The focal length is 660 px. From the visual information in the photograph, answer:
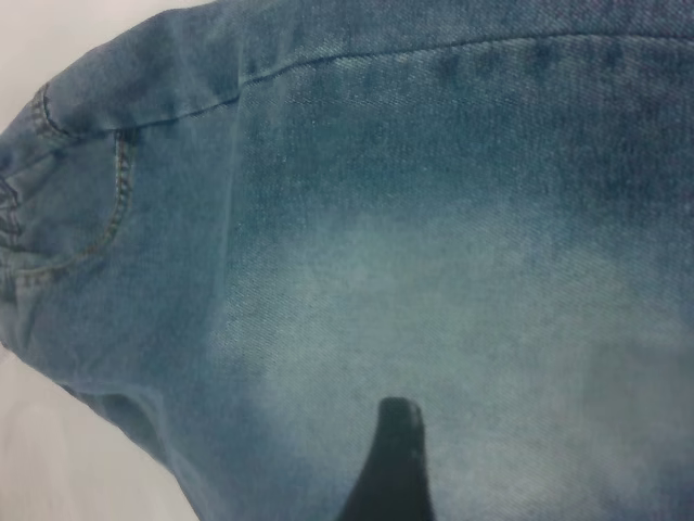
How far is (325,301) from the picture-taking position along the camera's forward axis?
8.53 inches

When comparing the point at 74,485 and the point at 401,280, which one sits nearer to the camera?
the point at 401,280

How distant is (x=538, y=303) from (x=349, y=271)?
0.199 ft

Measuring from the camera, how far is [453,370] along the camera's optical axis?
0.636ft

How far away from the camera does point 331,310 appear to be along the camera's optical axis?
0.22 metres

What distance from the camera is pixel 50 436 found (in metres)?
0.45

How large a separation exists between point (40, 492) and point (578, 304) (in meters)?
0.41

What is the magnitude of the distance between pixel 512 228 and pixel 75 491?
1.211 feet

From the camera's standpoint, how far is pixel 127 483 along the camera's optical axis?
39.5 centimetres

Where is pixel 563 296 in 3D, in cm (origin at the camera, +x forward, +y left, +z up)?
(17.8, -6.0, -0.8)

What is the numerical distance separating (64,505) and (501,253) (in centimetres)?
37.8

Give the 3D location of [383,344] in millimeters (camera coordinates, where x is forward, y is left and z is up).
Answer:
(207, -13, -25)

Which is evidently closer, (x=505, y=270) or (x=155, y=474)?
(x=505, y=270)

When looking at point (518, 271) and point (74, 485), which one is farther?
point (74, 485)

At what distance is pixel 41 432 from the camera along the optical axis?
452 mm

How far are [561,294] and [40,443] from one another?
1.300 ft

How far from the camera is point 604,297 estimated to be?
173 mm

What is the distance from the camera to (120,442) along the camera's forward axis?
400 mm

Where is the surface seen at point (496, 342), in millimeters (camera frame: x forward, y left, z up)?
(188, -44, -22)

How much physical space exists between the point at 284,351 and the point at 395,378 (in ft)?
0.14

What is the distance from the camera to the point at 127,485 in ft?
1.29
